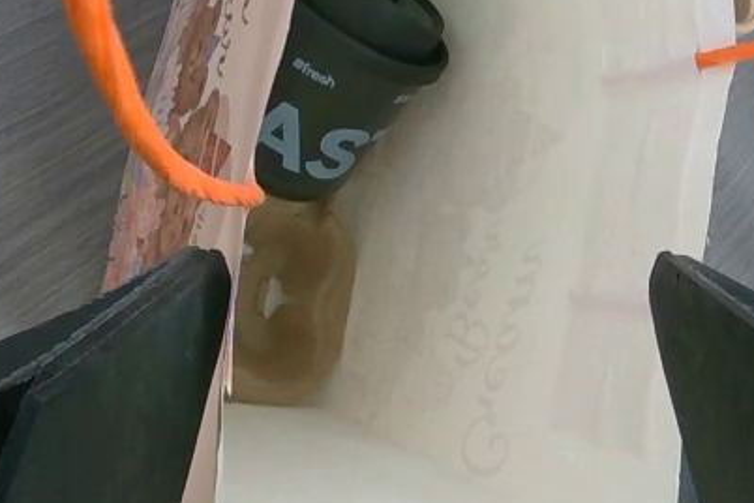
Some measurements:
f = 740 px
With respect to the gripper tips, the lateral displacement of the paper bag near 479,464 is 12 mm right.
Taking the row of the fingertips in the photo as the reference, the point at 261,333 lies below it.
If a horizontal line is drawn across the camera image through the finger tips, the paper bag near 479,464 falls below it.
